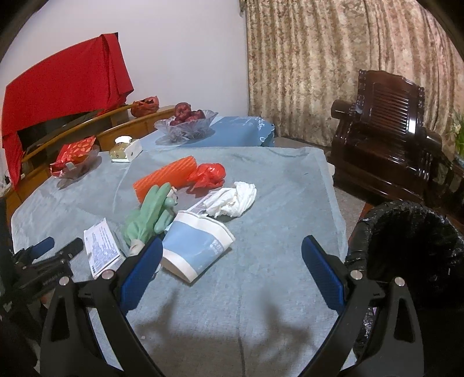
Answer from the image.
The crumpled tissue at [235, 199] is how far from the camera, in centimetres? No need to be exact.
27 centimetres.

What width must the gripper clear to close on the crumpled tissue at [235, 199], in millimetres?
49 millimetres.

